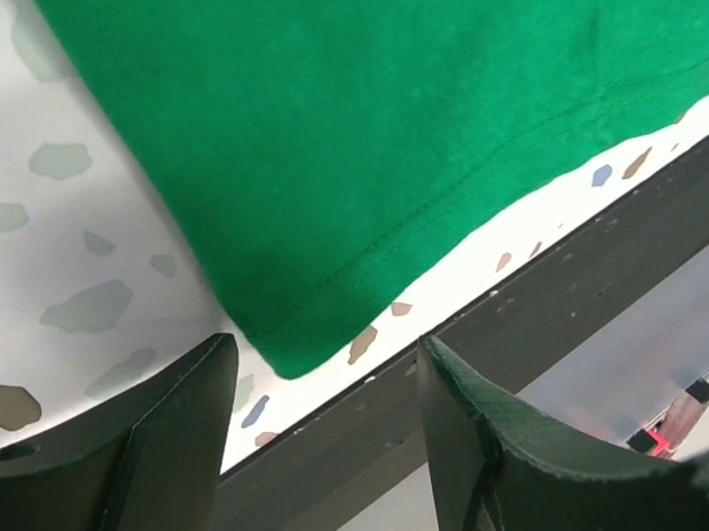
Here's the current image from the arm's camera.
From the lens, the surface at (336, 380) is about 20.5 centimeters away.
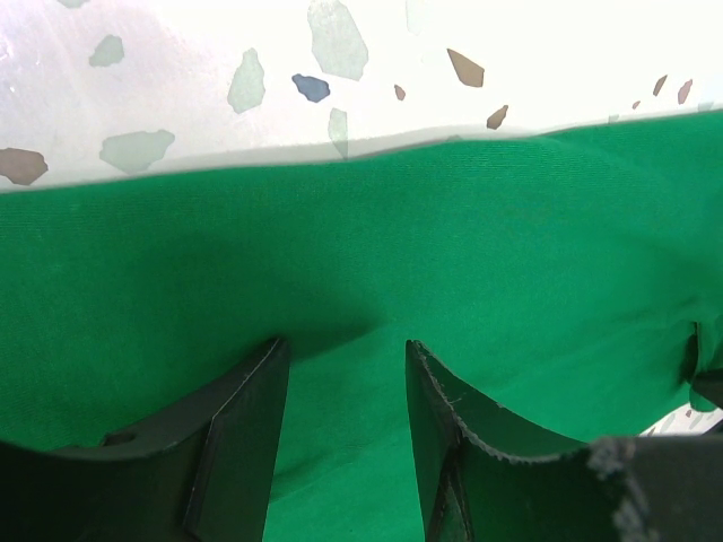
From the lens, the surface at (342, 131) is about 13.2 centimeters away.
